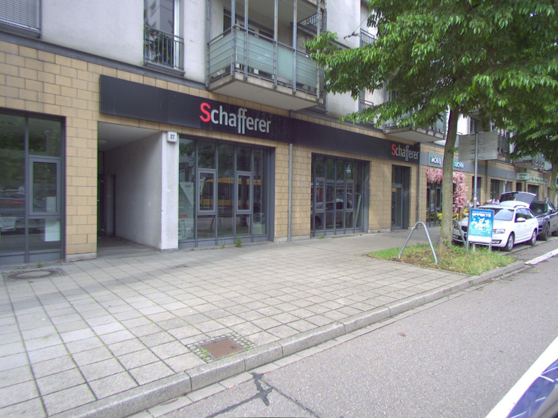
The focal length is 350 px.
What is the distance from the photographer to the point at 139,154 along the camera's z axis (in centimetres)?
987

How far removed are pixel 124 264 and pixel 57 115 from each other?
3.41m

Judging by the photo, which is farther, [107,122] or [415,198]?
[415,198]

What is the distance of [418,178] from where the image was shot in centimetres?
1721

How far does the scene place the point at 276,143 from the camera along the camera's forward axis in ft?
36.1

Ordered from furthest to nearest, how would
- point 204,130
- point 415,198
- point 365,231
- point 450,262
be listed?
1. point 415,198
2. point 365,231
3. point 204,130
4. point 450,262

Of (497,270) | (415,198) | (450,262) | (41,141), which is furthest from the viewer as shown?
(415,198)

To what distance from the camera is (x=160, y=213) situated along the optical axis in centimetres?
875

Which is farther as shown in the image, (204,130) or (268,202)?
(268,202)

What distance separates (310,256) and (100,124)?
231 inches

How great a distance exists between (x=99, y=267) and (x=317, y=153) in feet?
27.8

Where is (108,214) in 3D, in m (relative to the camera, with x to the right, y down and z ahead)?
(-6.18, 0.19, 12.45)

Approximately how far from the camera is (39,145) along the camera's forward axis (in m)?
11.1

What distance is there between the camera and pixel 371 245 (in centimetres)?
1081

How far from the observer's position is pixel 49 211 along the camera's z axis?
8.41m

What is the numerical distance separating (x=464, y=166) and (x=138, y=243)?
18799 mm

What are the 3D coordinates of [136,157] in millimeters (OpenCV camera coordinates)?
(-4154, -1461, 10024)

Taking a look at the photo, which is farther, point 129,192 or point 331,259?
point 129,192

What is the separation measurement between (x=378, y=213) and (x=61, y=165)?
11.8 metres

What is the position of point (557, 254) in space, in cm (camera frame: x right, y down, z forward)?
(847, 135, 1075)

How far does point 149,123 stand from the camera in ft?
27.2

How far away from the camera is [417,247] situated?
10090mm

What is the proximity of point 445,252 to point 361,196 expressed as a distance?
617 centimetres
